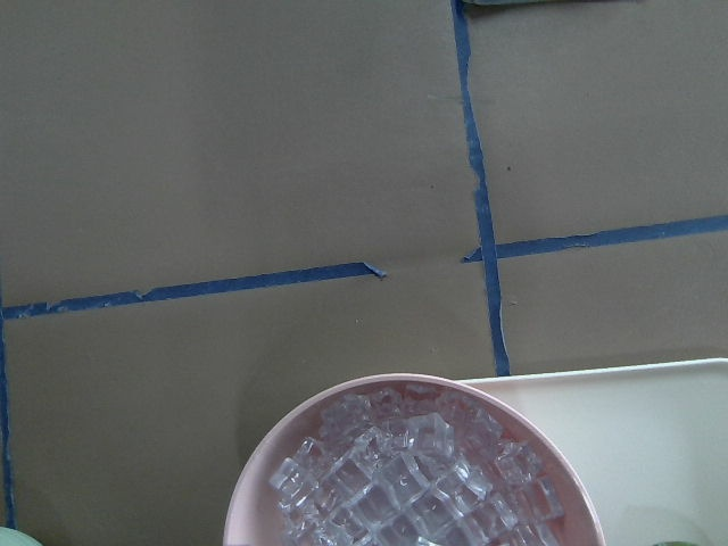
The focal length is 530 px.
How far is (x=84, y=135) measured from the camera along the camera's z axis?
0.43 m

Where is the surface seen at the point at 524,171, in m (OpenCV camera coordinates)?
(0.114, -0.071, 0.375)

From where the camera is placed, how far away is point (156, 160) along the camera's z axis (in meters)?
0.42

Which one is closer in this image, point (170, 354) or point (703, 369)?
point (703, 369)

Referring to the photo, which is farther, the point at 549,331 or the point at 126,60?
the point at 126,60

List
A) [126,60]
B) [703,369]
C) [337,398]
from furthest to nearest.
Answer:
[126,60], [703,369], [337,398]

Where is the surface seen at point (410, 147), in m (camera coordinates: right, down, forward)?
(0.033, -0.091, 0.388)

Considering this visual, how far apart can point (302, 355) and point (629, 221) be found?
0.25m

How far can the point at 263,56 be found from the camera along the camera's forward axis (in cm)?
40.9

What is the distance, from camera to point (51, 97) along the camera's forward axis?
0.44m

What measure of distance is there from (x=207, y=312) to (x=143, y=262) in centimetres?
6.7

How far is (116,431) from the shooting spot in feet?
1.36

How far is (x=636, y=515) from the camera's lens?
350 mm

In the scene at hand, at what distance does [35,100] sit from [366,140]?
28.5cm

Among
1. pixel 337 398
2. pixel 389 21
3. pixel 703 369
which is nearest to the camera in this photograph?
pixel 337 398

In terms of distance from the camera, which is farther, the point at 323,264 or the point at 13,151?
the point at 13,151

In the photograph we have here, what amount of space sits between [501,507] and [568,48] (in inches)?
12.25

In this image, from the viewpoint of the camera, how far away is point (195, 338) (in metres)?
0.41

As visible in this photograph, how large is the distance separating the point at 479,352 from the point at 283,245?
165 millimetres

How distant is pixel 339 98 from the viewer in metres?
0.40

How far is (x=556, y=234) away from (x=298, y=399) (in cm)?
22.2

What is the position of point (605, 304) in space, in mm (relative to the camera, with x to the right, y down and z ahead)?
(166, 23, 362)

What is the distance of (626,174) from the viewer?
36.4 cm
